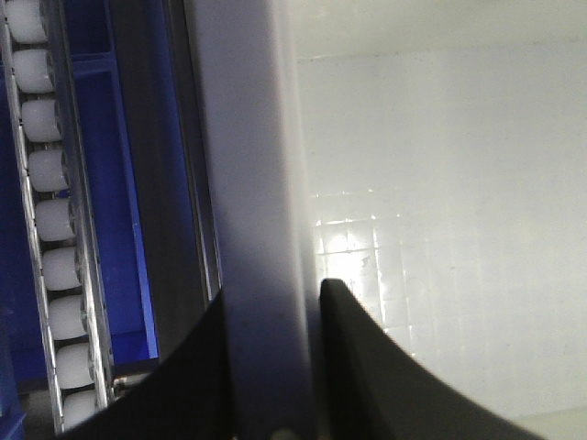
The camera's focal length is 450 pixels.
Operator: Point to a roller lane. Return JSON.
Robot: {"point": [46, 221]}
